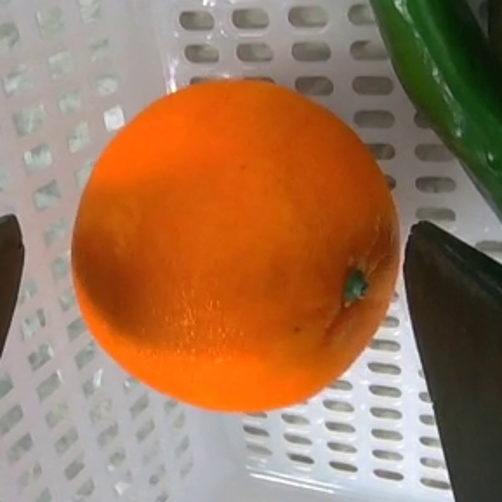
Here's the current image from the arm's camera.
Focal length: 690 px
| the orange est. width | 71 mm |
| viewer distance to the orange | 135 mm |
